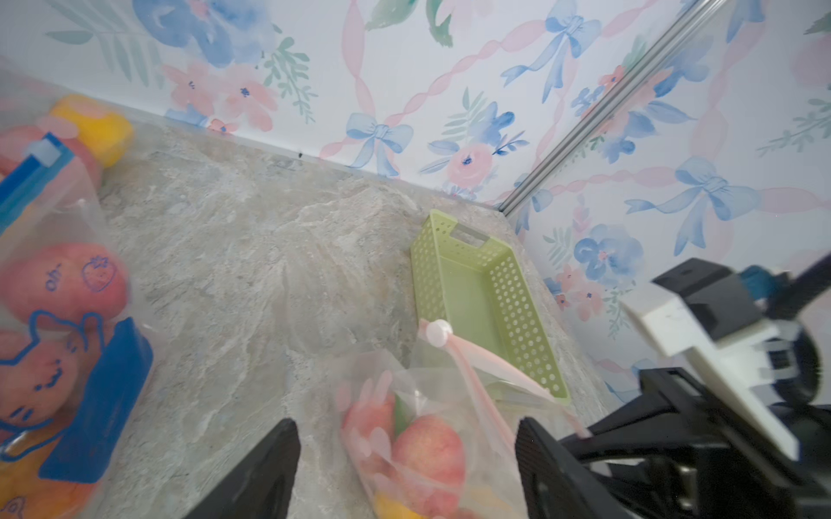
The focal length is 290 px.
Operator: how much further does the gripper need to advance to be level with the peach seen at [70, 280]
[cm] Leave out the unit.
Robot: 9.0
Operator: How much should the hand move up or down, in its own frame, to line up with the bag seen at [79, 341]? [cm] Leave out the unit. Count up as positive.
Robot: -3.0
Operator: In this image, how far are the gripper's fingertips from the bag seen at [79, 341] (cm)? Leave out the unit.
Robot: 21.4
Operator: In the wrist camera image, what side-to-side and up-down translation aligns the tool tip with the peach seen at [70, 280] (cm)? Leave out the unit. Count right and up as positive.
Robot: -20.4, 0.1
